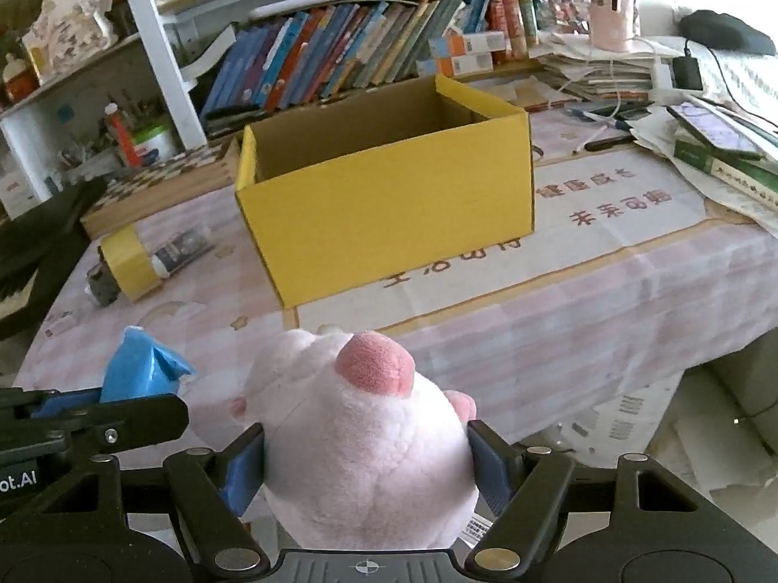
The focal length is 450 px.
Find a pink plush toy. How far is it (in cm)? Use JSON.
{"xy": [368, 461], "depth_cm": 10.1}
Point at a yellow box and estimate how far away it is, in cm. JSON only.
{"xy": [365, 187], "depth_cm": 32.5}
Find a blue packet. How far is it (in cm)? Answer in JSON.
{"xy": [141, 369], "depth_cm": 16.1}
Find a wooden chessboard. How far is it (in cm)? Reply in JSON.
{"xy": [207, 169], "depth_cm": 63.2}
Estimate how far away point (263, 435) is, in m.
0.115
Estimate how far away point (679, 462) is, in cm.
84.1
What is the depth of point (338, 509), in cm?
10.0
